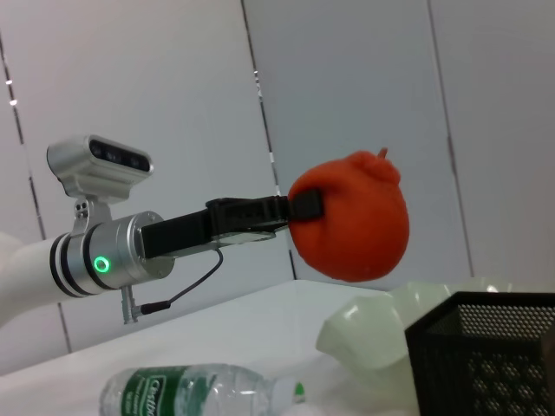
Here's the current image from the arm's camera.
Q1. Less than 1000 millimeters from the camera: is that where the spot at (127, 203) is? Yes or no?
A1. Yes

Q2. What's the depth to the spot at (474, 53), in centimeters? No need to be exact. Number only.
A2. 59

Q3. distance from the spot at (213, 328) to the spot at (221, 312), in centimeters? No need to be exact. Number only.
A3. 8

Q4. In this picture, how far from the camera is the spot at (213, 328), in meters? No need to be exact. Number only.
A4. 0.78

